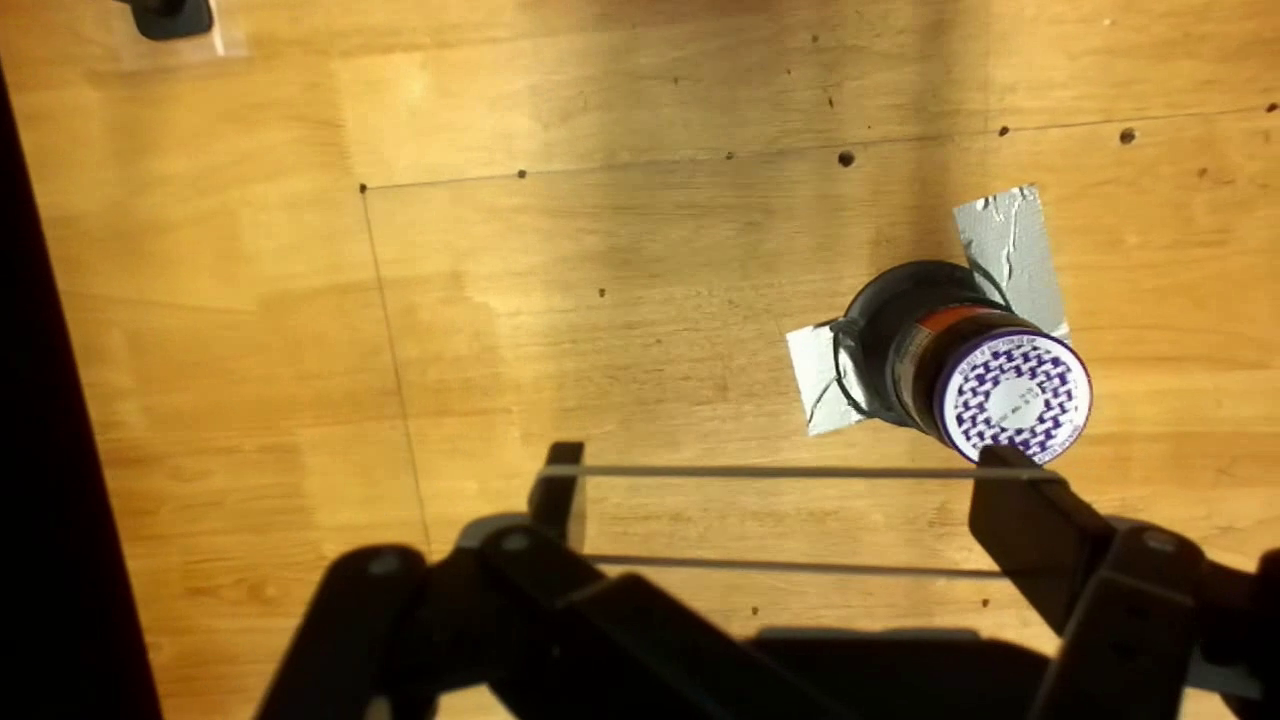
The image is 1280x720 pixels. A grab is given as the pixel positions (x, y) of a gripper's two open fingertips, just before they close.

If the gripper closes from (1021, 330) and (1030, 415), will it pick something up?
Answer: No

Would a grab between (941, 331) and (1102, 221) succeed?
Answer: No

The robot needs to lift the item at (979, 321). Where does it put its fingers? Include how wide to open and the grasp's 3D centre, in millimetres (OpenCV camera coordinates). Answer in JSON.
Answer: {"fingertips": [[926, 457], [1027, 300]], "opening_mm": 87, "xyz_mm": [159, 8, 350]}

